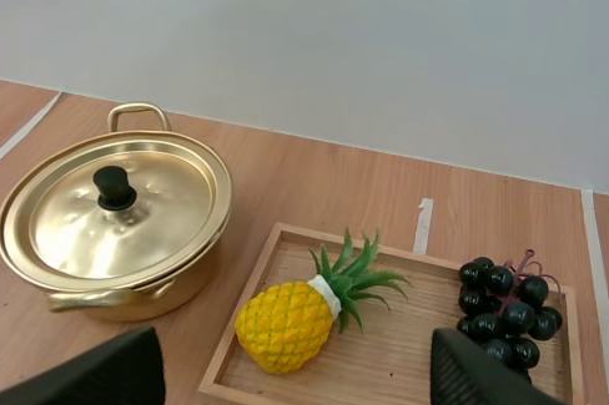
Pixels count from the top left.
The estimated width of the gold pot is 16.7 centimetres.
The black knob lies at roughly 35.5 centimetres from the camera.
